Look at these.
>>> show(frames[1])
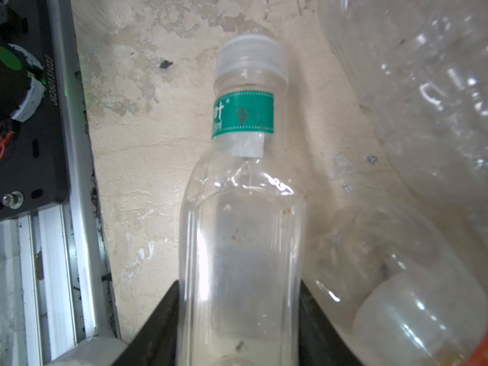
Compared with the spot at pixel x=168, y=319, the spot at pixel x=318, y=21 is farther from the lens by 8.0 centimeters.
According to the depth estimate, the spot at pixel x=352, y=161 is 13.8 centimeters from the camera.
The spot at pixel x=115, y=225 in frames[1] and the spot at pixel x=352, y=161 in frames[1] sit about 17.3 centimeters from each other.
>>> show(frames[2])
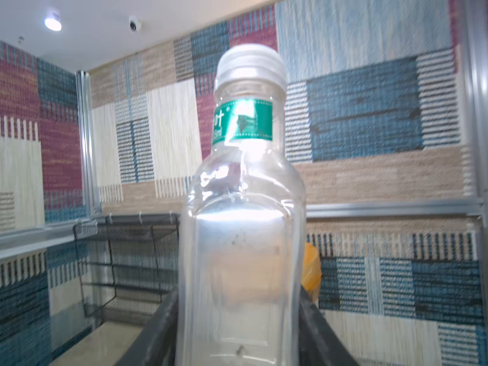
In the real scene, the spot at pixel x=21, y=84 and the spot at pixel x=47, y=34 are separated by 17.7 centimeters, point to point.
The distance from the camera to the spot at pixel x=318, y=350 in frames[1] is 6.9 centimeters.
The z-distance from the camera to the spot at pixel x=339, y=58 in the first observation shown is 14.7 centimeters.
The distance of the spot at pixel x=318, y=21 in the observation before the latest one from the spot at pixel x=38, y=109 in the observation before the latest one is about 22.8 centimeters.
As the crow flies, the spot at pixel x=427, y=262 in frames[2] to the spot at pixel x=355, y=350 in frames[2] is 28.9 centimeters.
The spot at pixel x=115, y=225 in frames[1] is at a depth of 15.1 centimeters.
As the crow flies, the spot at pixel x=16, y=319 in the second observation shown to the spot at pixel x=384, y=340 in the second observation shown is 104.0 centimeters.
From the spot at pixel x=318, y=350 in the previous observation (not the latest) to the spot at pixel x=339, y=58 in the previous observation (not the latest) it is 16.0 centimeters.
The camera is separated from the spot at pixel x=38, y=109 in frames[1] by 15.9 centimeters.
